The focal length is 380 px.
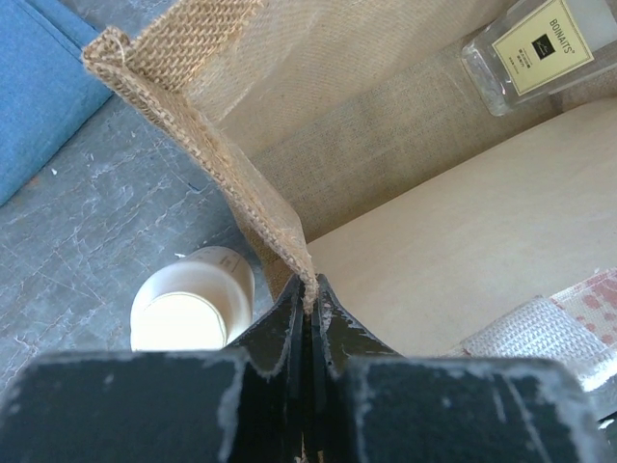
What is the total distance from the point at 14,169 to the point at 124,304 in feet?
0.45

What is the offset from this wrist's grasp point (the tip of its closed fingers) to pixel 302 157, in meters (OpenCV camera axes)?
(-0.009, -0.086, 0.195)

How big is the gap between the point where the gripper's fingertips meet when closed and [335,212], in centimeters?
20.7

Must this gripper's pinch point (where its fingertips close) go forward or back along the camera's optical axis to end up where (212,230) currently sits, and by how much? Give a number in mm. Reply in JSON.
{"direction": "forward", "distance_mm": 188}

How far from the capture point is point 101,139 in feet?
1.05

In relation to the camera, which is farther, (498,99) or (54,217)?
(498,99)

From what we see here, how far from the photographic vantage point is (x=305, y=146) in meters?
0.34

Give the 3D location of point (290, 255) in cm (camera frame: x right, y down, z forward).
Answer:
(-0.7, 0.7, 10.4)

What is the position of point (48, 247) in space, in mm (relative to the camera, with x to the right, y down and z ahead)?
(-228, 14, 319)

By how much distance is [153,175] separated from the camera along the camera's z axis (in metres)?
0.33

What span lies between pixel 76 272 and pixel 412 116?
13.14 inches

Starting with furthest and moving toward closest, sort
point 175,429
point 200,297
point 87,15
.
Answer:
point 87,15, point 200,297, point 175,429

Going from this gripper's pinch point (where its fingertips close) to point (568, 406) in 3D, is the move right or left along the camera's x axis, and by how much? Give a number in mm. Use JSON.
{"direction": "right", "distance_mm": 23}

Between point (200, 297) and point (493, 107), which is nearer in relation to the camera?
point (200, 297)

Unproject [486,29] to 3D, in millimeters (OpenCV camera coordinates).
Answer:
(144, -169, 313)

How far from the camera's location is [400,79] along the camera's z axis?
0.35 meters

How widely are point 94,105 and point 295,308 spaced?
0.29 meters

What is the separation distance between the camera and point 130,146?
0.33 metres

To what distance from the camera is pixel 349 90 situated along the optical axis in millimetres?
318

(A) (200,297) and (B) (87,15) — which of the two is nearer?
(A) (200,297)

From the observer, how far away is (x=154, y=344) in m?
0.19

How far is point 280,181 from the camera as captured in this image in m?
0.34

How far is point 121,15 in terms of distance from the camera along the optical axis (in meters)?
0.32

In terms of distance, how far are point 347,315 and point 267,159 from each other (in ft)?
0.85

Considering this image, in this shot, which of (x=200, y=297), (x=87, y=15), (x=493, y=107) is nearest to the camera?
(x=200, y=297)

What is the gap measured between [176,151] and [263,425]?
32.4 cm

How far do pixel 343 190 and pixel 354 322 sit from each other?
26.3cm
